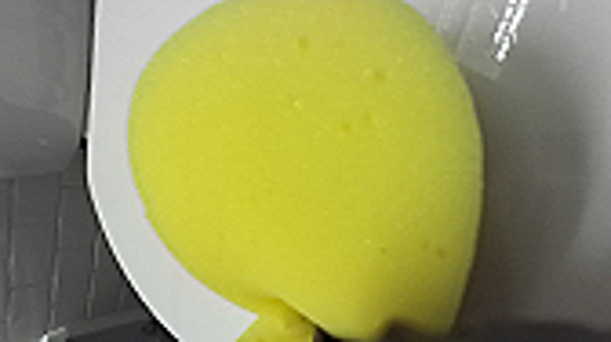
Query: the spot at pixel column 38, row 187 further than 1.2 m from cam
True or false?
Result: False.
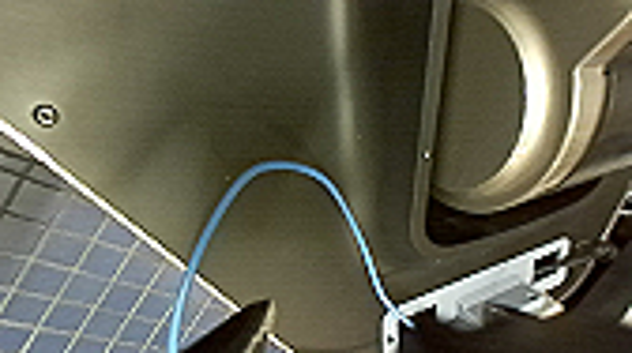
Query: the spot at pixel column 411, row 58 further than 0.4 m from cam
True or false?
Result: False.
